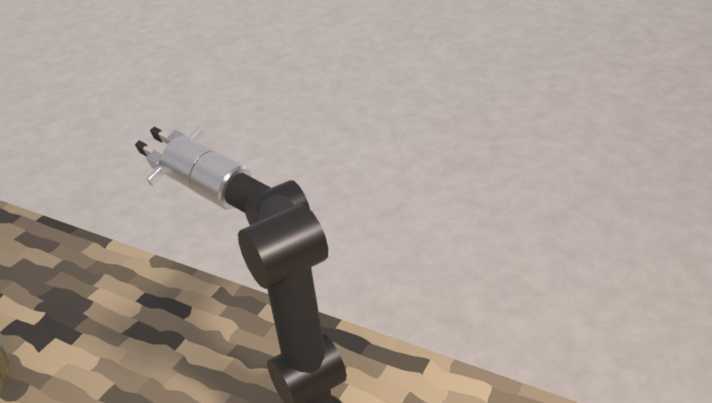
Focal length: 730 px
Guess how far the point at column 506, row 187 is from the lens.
100.7 in.
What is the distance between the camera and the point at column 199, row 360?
37.7 in.
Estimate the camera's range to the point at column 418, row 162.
107.3 in.
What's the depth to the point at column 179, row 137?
38.9 in.
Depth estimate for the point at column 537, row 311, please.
81.6 in.
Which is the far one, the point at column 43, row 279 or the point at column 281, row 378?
The point at column 43, row 279.
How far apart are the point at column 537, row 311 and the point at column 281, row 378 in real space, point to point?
57.2 in.
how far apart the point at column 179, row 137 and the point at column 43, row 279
13.3 in.
